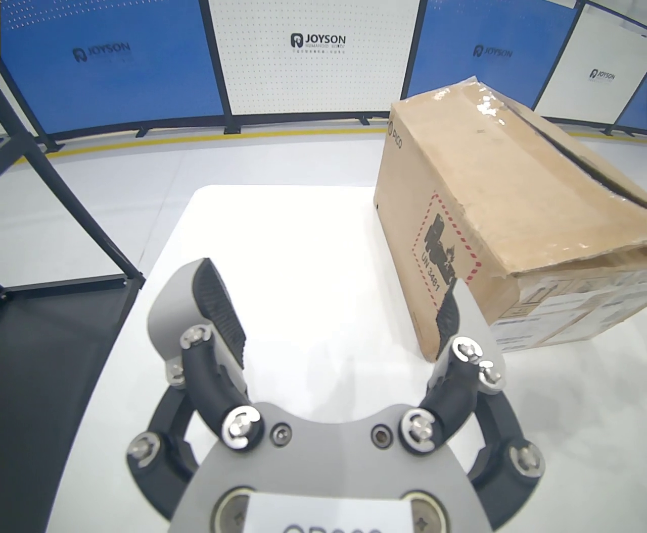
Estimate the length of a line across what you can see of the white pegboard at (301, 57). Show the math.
True size ~ 141.6 cm
Edges: (220, 57), (407, 57)
Size in pixels = 407 - 220 = 187 px
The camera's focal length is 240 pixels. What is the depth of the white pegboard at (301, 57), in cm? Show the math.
Distance = focal length * true size / size in pixels = 240 * 141.6 / 187 = 181.7 cm
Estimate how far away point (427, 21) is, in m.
1.649
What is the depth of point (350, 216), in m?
0.424
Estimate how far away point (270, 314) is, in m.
0.300
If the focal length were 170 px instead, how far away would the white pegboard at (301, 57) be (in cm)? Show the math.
Distance = focal length * true size / size in pixels = 170 * 141.6 / 187 = 128.7 cm
